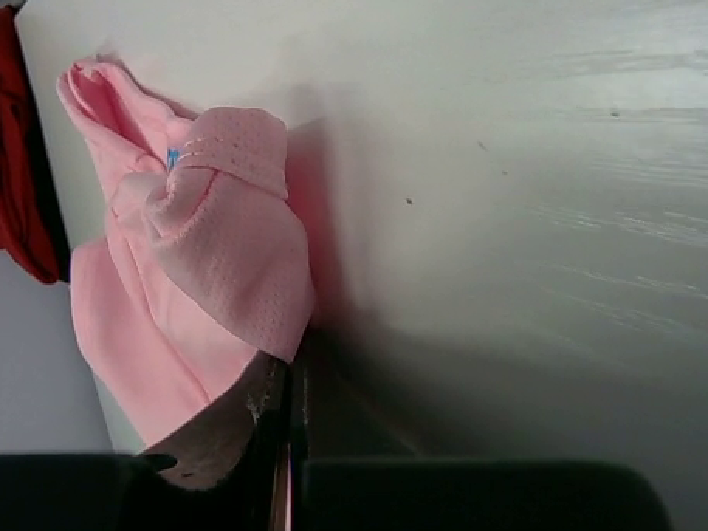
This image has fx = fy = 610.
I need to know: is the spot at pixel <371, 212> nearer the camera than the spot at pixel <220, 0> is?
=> yes
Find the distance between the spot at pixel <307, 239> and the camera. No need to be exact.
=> Roughly 14 cm.
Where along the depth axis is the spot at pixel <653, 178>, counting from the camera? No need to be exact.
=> Around 7 cm.
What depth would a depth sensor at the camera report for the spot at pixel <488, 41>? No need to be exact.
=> Depth: 8 cm.
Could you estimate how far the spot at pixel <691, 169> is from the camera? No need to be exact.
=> I'd say 6 cm.
